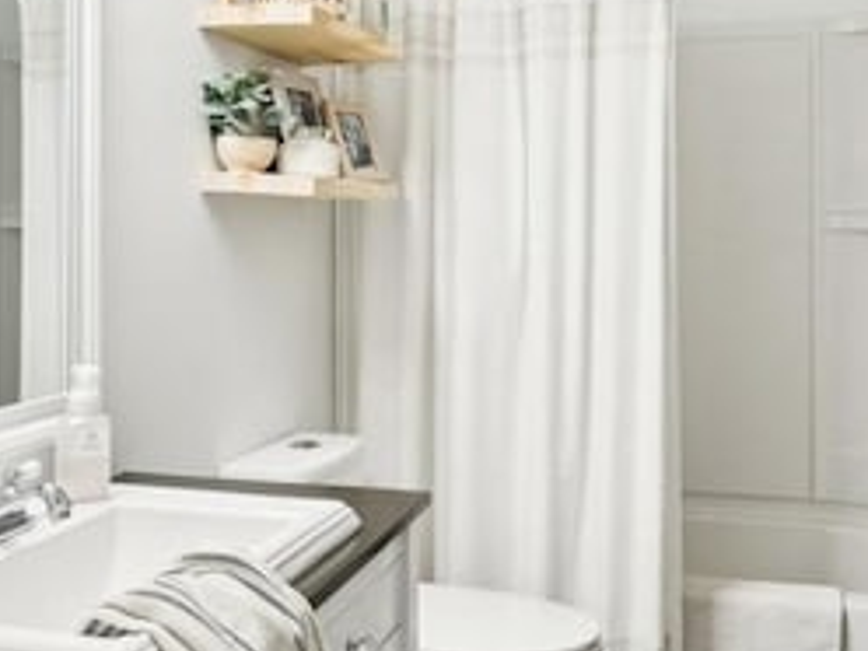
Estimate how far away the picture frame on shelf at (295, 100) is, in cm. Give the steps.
Edge pixels: (281, 69), (291, 138)
True size ≈ 15.2 cm
Size in pixels = √((291 − 281)² + (138 − 69)²) = 70 px
Focal length ≈ 1100 px
Distance = focal length × true size / size in pixels = 1100 × 15.2 / 70 = 238.9 cm
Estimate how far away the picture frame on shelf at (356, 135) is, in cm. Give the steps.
Edge pixels: (347, 105), (363, 174)
True size ≈ 16.5 cm
Size in pixels = √((363 − 347)² + (174 − 105)²) = 71 px
Distance = focal length × true size / size in pixels = 1100 × 16.5 / 71 = 255.6 cm
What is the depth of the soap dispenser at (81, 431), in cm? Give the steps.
Edge pixels: (82, 361), (81, 501)
True size ≈ 21.2 cm
Size in pixels = √((82 − 81)² + (501 − 361)²) = 140 px
Distance = focal length × true size / size in pixels = 1100 × 21.2 / 140 = 166.6 cm
